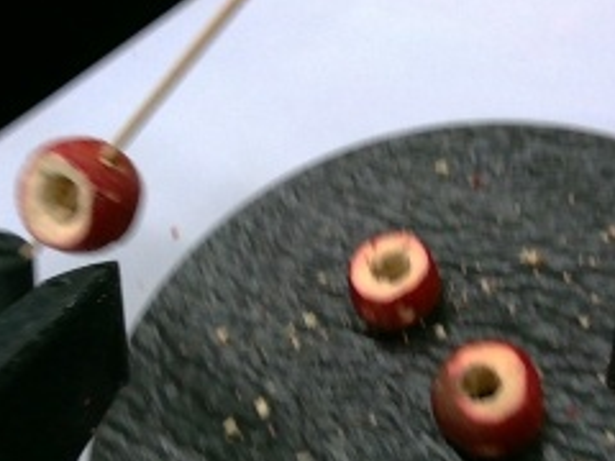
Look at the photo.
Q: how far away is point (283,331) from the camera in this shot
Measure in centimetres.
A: 19.5 cm
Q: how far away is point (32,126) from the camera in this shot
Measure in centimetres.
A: 44.4 cm
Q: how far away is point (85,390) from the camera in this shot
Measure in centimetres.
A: 8.0 cm
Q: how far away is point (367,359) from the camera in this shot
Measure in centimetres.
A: 17.7 cm
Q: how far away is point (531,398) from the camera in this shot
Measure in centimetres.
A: 13.4 cm
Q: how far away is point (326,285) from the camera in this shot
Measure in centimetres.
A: 20.3 cm
